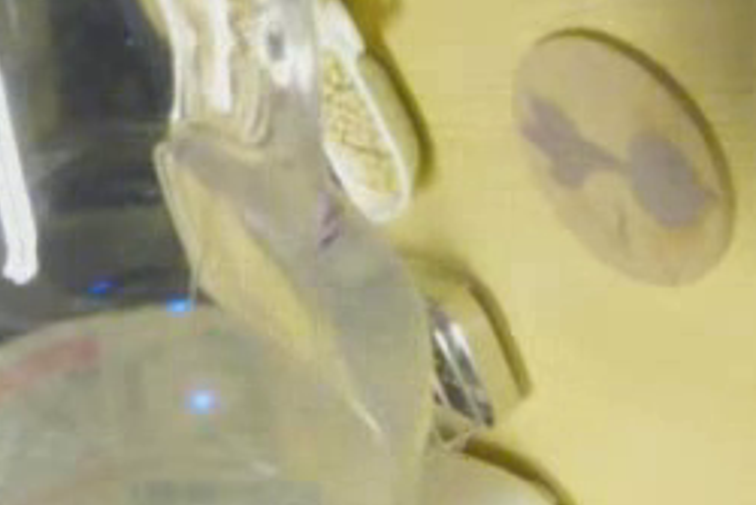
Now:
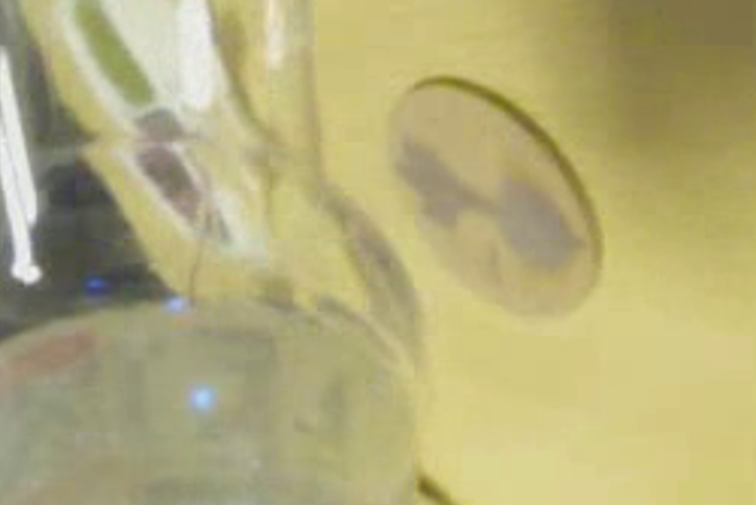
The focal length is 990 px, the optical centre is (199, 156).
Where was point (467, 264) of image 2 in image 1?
[593, 228]
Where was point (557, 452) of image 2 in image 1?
[672, 433]
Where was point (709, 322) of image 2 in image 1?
out of view
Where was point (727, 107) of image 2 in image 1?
out of view
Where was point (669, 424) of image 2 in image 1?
out of view
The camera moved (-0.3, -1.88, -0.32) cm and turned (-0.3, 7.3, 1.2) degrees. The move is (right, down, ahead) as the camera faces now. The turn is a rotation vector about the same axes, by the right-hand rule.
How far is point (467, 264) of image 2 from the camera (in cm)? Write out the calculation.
Same point in image 1: (593, 228)
Lens distortion: too large to triangulate
Depth ≈ 36.2 cm
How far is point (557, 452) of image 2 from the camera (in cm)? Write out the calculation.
Same point in image 1: (672, 433)
Lens distortion: too large to triangulate
Depth ≈ 37.4 cm
